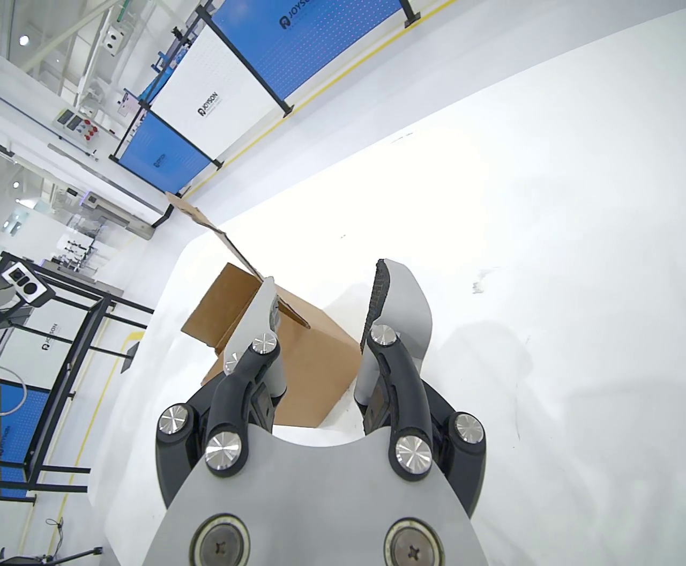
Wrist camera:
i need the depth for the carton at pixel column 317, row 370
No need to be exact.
around 18 cm
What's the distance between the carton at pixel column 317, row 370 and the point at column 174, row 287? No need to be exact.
around 54 cm
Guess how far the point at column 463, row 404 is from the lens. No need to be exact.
around 16 cm
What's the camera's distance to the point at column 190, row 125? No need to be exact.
around 248 cm
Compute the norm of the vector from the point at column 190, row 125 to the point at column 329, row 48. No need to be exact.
around 152 cm
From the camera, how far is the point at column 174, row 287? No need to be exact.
around 60 cm
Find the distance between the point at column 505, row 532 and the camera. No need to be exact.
around 12 cm
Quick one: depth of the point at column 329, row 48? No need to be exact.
around 187 cm
